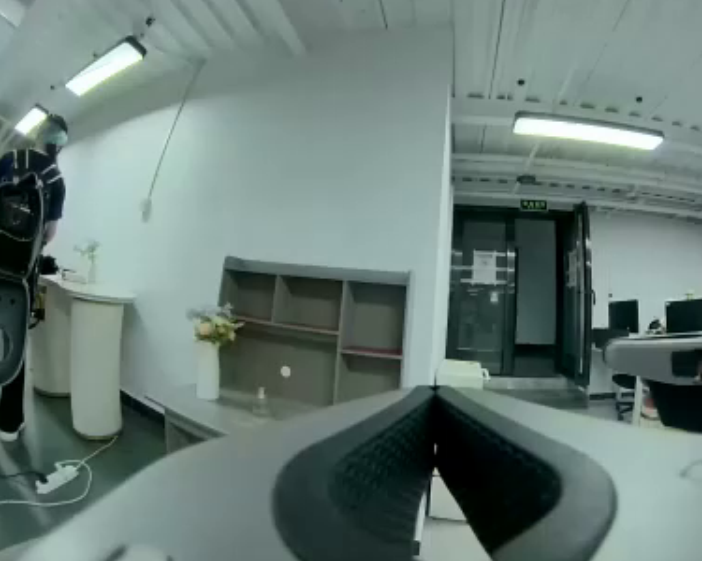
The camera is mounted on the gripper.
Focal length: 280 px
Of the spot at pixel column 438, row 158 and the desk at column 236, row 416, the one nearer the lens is the desk at column 236, row 416.
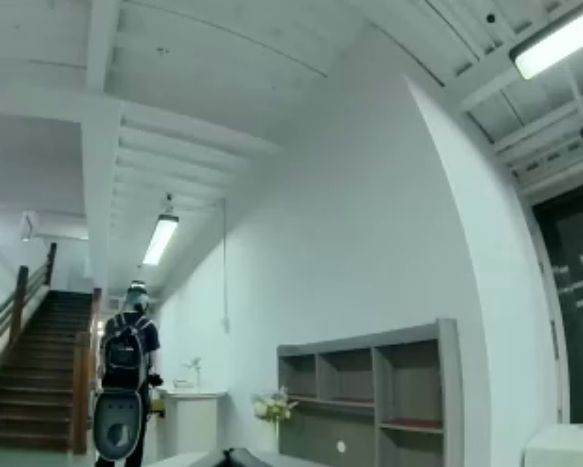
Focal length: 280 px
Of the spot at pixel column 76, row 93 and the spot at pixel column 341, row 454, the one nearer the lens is the spot at pixel column 341, row 454.
